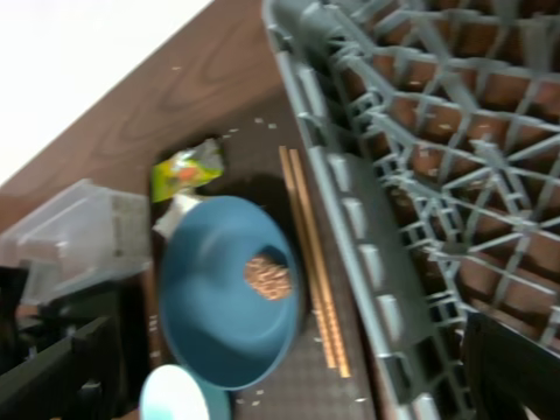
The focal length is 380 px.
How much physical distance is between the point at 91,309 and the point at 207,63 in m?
0.415

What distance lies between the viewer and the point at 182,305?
47.1 cm

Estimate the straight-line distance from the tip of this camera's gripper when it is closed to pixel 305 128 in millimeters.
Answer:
227

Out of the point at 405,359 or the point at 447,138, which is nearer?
the point at 405,359

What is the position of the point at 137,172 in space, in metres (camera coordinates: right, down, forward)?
(-0.228, -0.061, 0.614)

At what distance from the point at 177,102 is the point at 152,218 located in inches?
6.98

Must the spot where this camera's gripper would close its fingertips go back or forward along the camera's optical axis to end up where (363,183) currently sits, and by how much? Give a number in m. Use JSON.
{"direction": "forward", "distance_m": 0.229}

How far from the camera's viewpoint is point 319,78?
1.168 ft

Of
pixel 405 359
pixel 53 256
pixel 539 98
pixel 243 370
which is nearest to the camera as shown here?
pixel 405 359

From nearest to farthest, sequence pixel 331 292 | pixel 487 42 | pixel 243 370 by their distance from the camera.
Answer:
pixel 487 42 → pixel 331 292 → pixel 243 370

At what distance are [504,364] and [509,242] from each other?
24.0cm

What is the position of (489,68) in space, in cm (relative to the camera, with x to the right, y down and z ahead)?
(17.0, -11.5, 29.8)

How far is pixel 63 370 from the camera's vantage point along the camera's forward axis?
3.12 inches

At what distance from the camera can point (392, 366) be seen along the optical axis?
249 mm

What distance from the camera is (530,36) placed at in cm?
27.8

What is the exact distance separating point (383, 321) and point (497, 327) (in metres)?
0.179

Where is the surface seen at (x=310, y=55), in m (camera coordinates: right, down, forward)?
(0.030, -0.151, 0.366)

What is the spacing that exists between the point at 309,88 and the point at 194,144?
0.830 feet

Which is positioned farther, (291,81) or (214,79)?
(214,79)

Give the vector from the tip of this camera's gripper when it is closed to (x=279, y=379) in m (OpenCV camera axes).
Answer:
(-0.004, 0.149, 0.315)

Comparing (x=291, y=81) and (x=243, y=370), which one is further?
(x=243, y=370)

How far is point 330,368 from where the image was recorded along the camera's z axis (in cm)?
37.4

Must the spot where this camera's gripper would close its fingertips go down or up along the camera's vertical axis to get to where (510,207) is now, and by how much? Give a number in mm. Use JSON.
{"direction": "up", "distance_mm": 37}

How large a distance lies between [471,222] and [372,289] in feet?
0.353

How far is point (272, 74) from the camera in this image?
460 mm

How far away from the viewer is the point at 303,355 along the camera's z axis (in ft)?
1.292

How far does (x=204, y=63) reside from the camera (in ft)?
1.767
